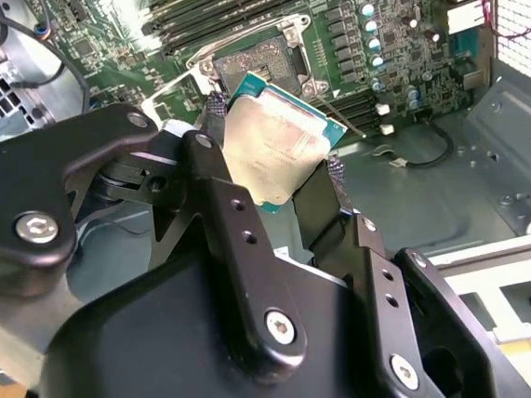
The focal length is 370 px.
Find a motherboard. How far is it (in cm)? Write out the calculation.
Position in the image: (344, 30)
Edges: (54, 43), (476, 43)
Span in pixels = 476 - 54 = 422 px
Real span ≈ 32.4 cm
Depth = focal length × real span / span in pixels = 370 × 32.4 / 422 = 28.4 cm
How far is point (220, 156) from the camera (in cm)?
10.9
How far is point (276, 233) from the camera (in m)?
0.286
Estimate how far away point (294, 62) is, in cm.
29.2
